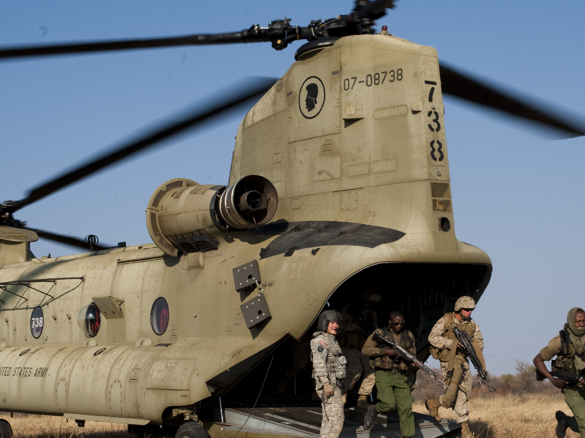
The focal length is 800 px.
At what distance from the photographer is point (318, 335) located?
9455 millimetres

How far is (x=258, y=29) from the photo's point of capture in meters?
10.6

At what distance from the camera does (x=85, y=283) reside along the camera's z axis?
13245 mm

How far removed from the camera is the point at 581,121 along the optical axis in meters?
9.58

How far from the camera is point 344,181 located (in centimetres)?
1022

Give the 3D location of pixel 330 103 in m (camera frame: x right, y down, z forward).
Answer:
(0.49, -1.50, 10.41)

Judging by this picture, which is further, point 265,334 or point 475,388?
point 475,388

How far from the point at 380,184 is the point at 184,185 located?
3269mm

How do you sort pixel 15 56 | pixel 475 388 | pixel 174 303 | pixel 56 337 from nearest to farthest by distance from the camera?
pixel 15 56 < pixel 174 303 < pixel 56 337 < pixel 475 388

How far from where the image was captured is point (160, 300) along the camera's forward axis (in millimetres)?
11714

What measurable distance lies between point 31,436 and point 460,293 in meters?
8.73

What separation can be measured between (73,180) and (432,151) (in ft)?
20.0

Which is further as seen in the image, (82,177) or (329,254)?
(82,177)

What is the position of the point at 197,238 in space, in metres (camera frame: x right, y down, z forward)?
(-1.29, 0.27, 11.09)

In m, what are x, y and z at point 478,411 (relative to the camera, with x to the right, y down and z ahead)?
(3.83, 3.99, 16.42)

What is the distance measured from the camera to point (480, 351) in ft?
33.4

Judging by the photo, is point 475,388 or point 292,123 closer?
point 292,123

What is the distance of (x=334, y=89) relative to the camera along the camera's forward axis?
1039 cm

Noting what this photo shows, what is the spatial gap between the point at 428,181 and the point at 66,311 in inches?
267

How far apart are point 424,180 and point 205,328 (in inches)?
141

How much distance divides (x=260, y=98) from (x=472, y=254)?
3.79 metres

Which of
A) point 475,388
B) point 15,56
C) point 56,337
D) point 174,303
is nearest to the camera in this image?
point 15,56

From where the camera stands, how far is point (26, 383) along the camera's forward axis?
12.9 m
